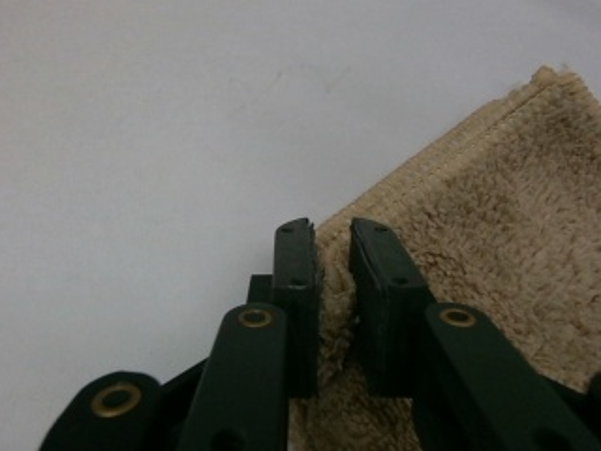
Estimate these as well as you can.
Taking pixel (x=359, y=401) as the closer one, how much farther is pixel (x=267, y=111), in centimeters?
It's 5.1 cm deeper.
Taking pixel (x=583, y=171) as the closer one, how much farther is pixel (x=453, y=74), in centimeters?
It's 2.8 cm deeper.
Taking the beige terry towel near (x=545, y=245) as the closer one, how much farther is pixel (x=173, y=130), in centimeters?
It's 2.6 cm deeper.
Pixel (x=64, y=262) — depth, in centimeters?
Its depth is about 11.7 cm.
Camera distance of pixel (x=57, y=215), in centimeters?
12.3 cm or so.
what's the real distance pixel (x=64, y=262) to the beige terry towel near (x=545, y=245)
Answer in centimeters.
Straight line: 13.5 cm.
